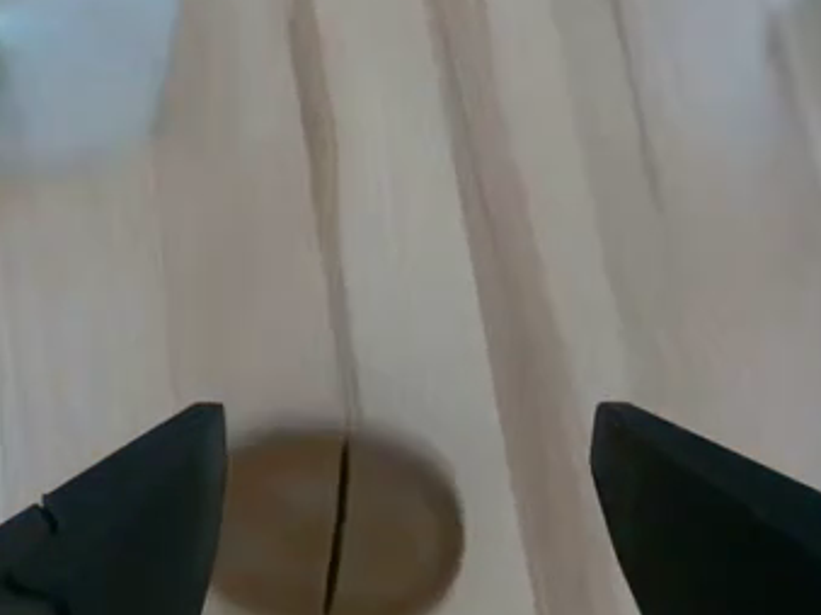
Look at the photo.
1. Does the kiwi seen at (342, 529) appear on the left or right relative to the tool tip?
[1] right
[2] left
[2] left
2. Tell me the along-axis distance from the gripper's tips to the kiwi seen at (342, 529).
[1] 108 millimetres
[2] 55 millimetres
[2] 55 millimetres
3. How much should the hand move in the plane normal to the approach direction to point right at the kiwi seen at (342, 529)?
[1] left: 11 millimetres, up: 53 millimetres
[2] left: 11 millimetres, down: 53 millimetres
[2] left: 11 millimetres, down: 53 millimetres
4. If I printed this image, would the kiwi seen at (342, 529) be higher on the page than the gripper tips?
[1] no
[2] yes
[1] no
